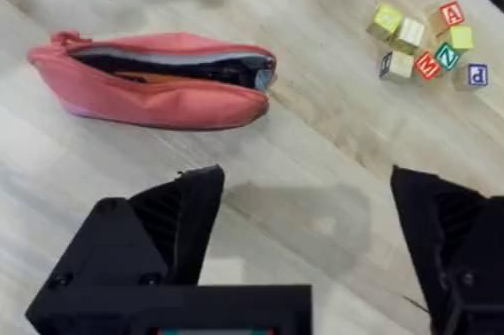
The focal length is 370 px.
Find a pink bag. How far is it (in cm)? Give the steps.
Pixel: (164, 80)
Opposite edges: (151, 125), (152, 35)
Apparent size = √((152 - 151)² + (125 - 35)²) = 90 px
True size ≈ 8.9 cm
Depth = focal length · true size / apparent size = 370 · 8.9 / 90 = 36.6 cm
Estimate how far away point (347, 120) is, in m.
0.47
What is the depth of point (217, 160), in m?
0.43
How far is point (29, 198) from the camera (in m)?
0.39
